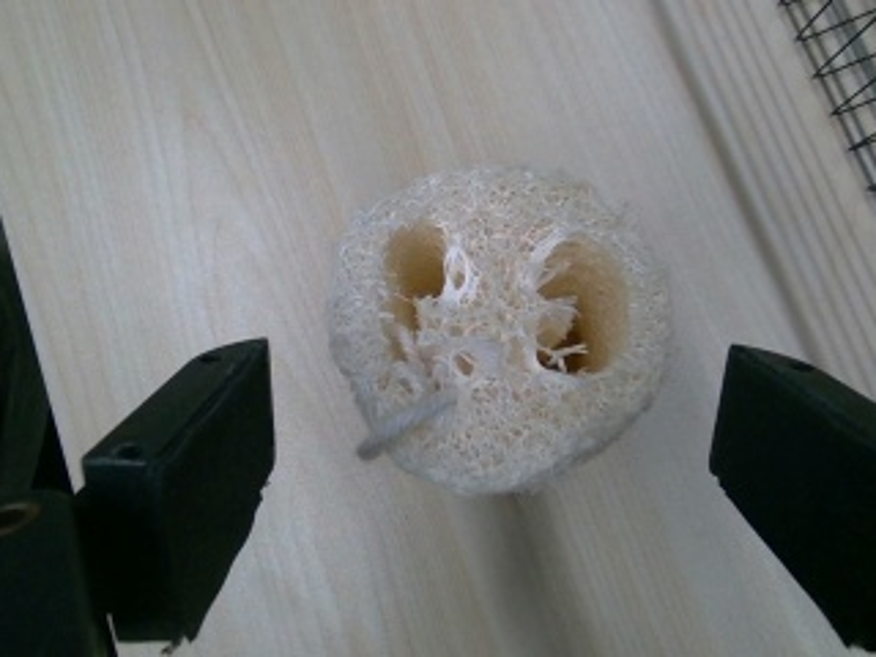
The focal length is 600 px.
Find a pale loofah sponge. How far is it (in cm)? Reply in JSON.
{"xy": [502, 299], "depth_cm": 10.4}
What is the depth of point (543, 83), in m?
0.188
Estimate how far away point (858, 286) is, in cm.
17.5
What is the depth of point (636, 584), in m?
0.169
